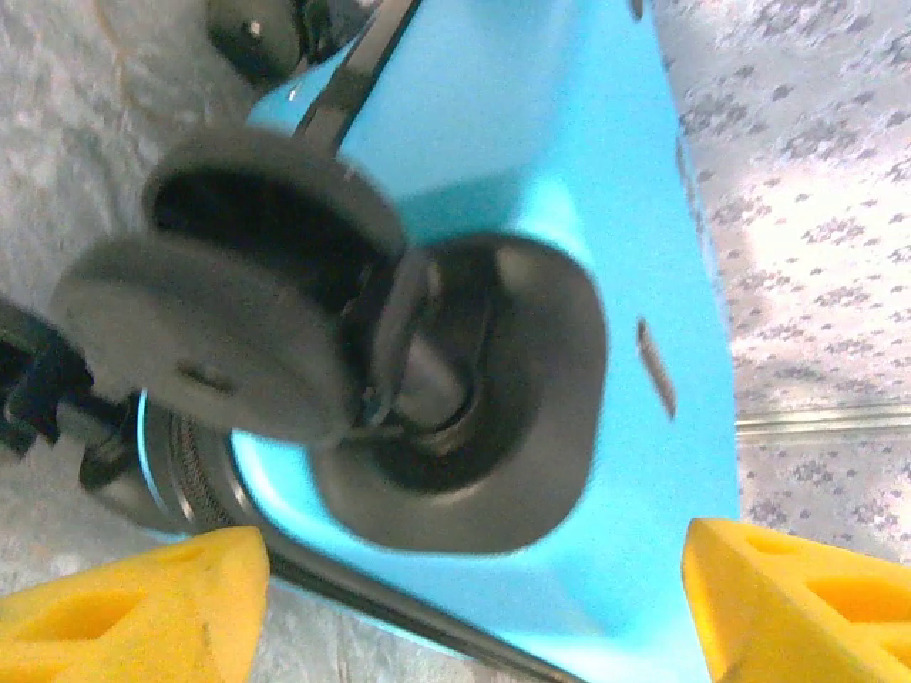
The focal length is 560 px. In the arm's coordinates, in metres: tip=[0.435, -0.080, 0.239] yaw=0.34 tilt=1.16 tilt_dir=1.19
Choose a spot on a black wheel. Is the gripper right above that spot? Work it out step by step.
Black wheel: at (258, 34)
Spot straight below the gripper: left of the picture
Gap right in the picture ≈ 0.058 m
Gap up in the picture ≈ 0.274 m
Picture right, in the arm's axes = (cos(yaw), sin(yaw)) = (cos(0.34), sin(0.34)) = (0.943, 0.333)
Picture up, in the arm's axes = (-sin(yaw), cos(yaw)) = (-0.333, 0.943)
Move = gap right · picture right + gap up · picture up = 0.058 · (0.943, 0.333) + 0.274 · (-0.333, 0.943) = (-0.037, 0.278) m
Target = tip + move = (0.435, -0.080) + (-0.037, 0.278) = (0.398, 0.198) m
Length of the move = √((-0.037)² + 0.278²) = 0.280 m
Lined up (within 0.02 m)? 0.280 ≥ 0.02, so no
